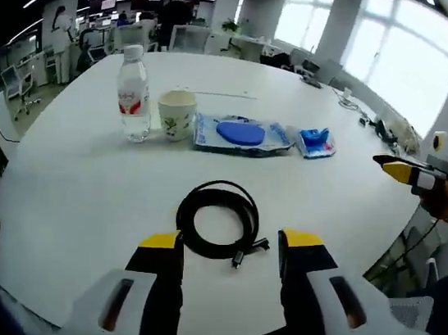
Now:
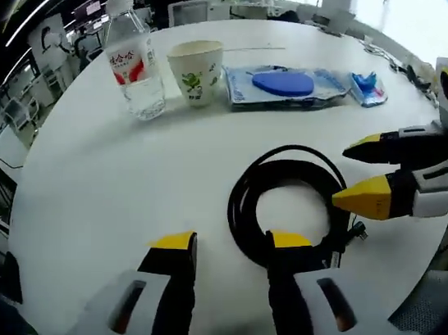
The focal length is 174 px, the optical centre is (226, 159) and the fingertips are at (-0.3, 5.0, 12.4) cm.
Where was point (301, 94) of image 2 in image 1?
[249, 144]
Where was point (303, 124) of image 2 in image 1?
[245, 167]
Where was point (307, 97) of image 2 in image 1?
[252, 148]
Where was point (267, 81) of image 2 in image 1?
[227, 130]
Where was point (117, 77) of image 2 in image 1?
[120, 107]
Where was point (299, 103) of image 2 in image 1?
[245, 151]
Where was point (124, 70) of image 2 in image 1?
[126, 104]
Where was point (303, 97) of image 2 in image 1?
[250, 146]
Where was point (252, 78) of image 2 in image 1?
[217, 125]
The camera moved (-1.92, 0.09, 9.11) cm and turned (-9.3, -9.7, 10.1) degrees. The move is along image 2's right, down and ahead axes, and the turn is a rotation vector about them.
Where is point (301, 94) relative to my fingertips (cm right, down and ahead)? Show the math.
In image 1: (249, 144)
Lens distortion: too large to triangulate
Estimated depth: about 23.6 cm
Right of the camera: about 11.5 cm
Down from the camera: about -10.0 cm
Offset = (right, down, depth) - fingertips = (11.5, -10.0, 23.6) - (-0.3, 5.0, 12.4) = (11.8, -15.0, 11.2) cm
Between the fingers? no
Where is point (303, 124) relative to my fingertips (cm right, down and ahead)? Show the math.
In image 1: (245, 167)
Lens distortion: too large to triangulate
Estimated depth: about 20.8 cm
Right of the camera: about 9.9 cm
Down from the camera: about -4.6 cm
Offset = (right, down, depth) - fingertips = (9.9, -4.6, 20.8) - (-0.3, 5.0, 12.4) = (10.2, -9.6, 8.4) cm
Between the fingers? no
